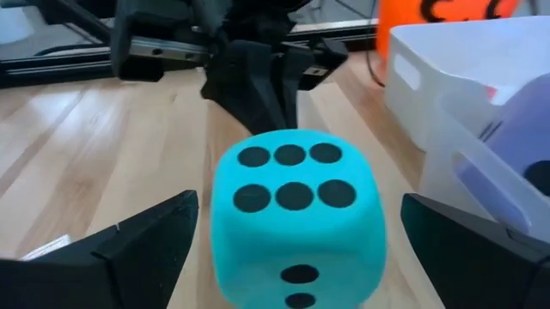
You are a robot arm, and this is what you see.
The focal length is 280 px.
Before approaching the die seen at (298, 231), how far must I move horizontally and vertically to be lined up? 0.001 meters left / 0.012 meters down
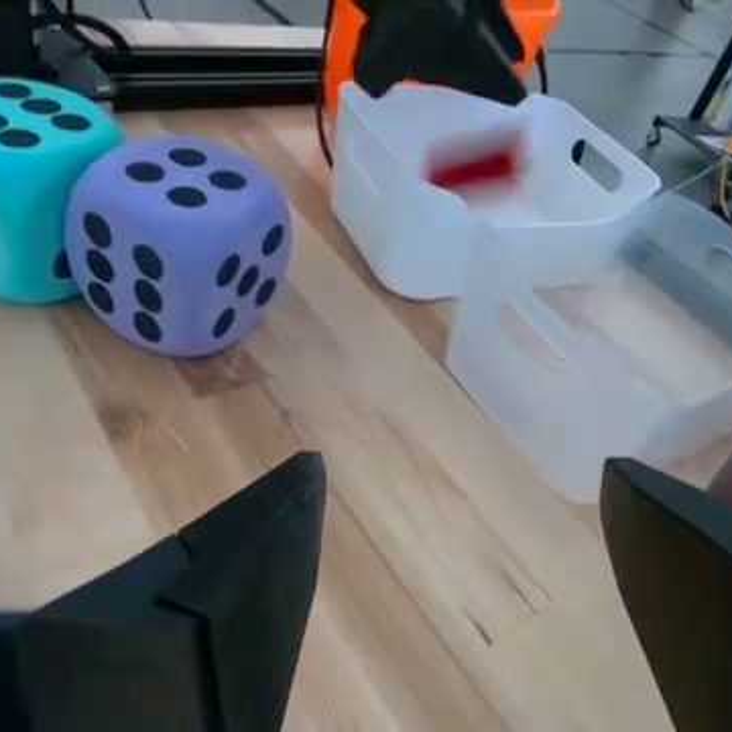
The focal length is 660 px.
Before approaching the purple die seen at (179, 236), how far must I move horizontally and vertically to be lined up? 0.105 meters left / 0.010 meters up
